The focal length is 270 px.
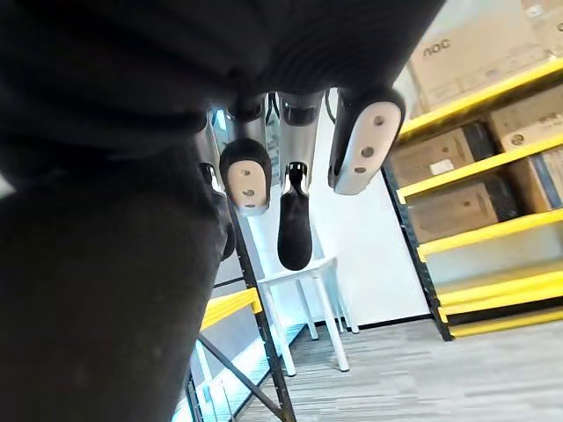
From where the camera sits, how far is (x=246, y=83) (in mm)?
60

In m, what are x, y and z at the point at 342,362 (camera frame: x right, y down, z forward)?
(0.388, 0.792, 1.457)

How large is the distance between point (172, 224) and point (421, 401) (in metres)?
1.41

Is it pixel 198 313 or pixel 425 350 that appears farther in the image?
pixel 425 350

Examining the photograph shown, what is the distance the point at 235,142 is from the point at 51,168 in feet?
0.17

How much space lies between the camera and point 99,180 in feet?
0.23

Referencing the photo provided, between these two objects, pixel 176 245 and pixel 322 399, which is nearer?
pixel 176 245

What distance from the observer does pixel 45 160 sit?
0.06m

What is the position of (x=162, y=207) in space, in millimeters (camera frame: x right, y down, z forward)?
(-32, -3, 76)

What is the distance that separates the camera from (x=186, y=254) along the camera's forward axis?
0.259 ft

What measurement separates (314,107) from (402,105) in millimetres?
30

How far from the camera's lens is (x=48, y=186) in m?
0.06

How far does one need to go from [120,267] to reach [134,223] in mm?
12

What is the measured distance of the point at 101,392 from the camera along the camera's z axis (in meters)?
0.07

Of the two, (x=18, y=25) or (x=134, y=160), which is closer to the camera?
(x=18, y=25)

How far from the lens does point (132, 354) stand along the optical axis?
6.2cm

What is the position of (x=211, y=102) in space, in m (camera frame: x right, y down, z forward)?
(-0.014, -0.028, 0.062)

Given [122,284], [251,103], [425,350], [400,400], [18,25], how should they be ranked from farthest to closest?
1. [425,350]
2. [400,400]
3. [251,103]
4. [122,284]
5. [18,25]

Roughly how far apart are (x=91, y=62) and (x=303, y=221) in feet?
0.29

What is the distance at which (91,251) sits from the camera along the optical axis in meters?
0.06

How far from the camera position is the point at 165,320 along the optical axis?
2.73 inches

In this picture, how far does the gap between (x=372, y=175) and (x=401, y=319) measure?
84.96 inches

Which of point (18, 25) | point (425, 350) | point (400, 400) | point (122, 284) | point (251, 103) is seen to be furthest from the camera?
point (425, 350)
